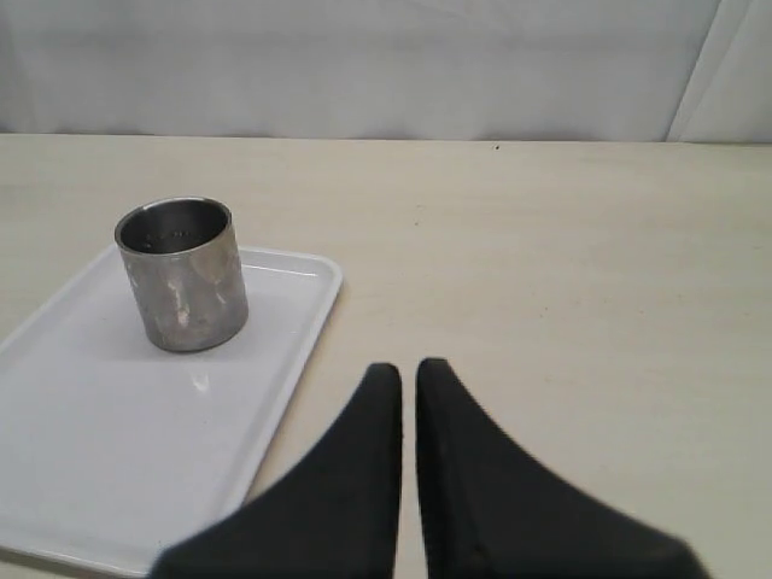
A card covers exactly one half of the image, right or left. Which half must it be if the part of the tray at column 135, row 443 is hidden?
left

Which side, right or left, should the arm veer to deliberately nudge the tray at column 135, row 443?
left

